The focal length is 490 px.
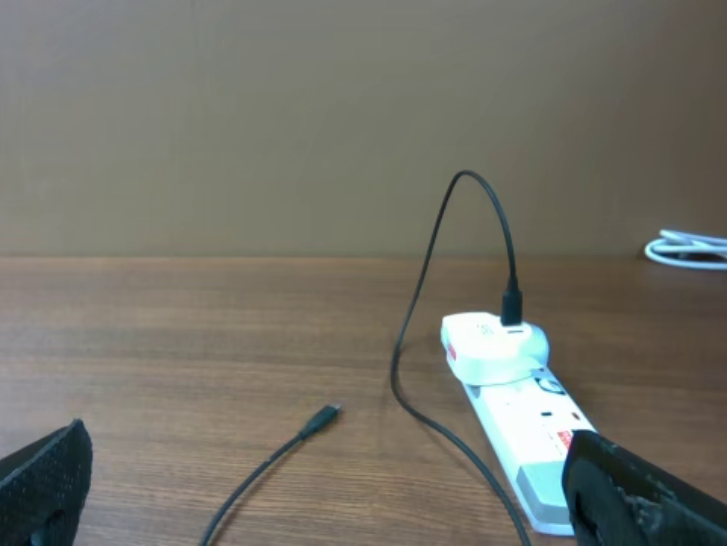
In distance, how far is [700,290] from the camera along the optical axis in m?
0.539

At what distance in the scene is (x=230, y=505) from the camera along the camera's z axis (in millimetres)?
295

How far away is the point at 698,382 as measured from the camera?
0.400m

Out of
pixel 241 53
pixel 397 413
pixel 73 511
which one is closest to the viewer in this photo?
pixel 73 511

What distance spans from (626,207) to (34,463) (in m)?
0.652

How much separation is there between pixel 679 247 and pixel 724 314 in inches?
4.72

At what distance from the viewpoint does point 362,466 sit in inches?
12.70

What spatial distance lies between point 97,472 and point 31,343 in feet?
0.707

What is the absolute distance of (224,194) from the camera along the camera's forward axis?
2.010 feet

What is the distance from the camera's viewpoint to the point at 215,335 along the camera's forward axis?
0.469 metres

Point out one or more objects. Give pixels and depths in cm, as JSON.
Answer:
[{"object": "socket", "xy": [523, 408], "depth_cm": 33.7}]

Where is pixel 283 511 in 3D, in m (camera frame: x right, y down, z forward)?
(-0.048, 0.143, 0.291)

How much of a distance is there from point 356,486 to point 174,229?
0.452 metres

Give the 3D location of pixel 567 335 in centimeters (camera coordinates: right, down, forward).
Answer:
(18.6, 5.8, 46.5)

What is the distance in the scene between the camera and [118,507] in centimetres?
29.2

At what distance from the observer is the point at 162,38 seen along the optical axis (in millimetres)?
535

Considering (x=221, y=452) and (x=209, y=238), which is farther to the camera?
(x=209, y=238)

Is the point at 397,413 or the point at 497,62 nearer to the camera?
the point at 397,413
